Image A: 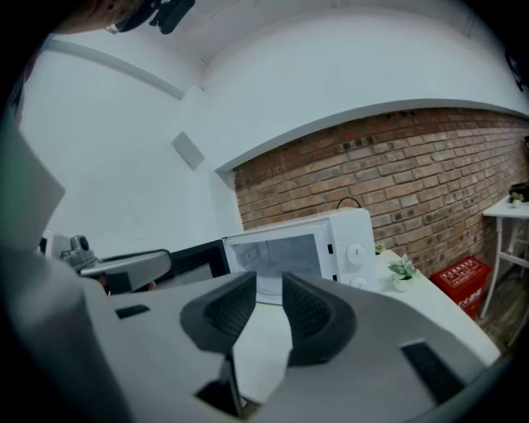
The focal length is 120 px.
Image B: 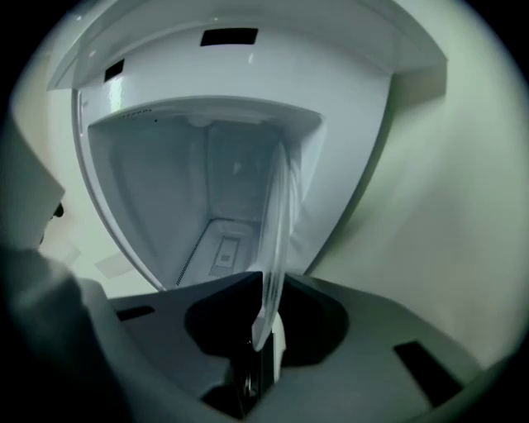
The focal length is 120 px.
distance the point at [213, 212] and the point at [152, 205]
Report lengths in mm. 208
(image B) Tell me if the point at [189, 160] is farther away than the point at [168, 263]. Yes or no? Yes
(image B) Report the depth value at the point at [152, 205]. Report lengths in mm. 152
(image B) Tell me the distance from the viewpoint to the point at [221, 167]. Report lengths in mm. 288
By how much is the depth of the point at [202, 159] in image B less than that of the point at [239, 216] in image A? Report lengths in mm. 594
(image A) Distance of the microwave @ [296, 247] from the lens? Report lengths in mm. 568
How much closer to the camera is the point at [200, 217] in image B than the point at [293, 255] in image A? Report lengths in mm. 259
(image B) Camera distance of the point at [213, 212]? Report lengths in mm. 359
